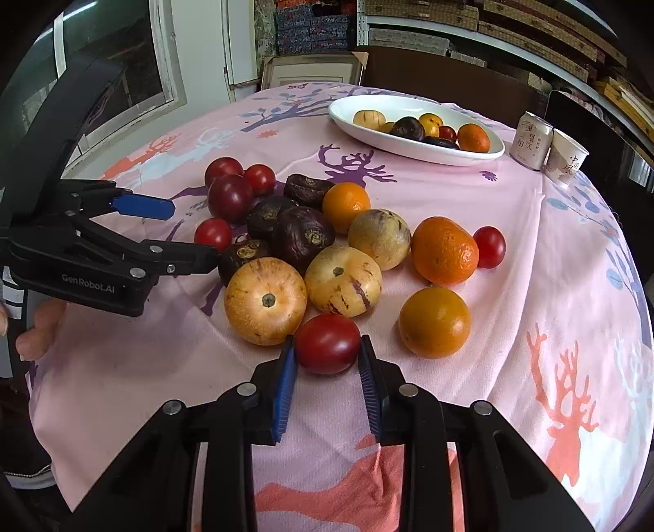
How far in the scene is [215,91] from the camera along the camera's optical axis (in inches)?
40.19

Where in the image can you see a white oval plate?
(347, 118)

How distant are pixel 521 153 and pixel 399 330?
0.391 meters

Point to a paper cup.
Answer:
(567, 157)

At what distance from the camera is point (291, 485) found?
0.285ft

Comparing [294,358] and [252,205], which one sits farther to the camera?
[252,205]

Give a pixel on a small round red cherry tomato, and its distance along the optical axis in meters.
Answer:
[327,343], 0.108 meters

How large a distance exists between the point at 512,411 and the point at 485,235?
0.386 ft

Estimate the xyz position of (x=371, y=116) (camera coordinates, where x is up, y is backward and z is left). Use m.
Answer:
(0.193, -0.253, -0.051)

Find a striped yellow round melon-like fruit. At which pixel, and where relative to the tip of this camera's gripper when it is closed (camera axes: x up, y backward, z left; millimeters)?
(266, 300), offset (27, 15, 30)

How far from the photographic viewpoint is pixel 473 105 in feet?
2.527

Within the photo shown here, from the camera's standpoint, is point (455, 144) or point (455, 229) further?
point (455, 144)

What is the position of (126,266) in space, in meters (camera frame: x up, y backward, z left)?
(0.005, -0.079, 0.083)

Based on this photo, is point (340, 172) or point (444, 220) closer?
point (444, 220)

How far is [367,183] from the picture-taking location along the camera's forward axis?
0.222 metres

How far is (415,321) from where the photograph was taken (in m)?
0.114

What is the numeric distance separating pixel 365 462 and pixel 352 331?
0.065 m

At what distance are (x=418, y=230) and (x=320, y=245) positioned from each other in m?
0.061

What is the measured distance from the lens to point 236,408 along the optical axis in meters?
0.066

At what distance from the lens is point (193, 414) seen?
0.212ft

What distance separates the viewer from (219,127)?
35.2 centimetres

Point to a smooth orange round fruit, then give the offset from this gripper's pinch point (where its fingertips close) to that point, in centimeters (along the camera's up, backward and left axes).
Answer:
(434,321), offset (1.7, 2.1, -4.8)
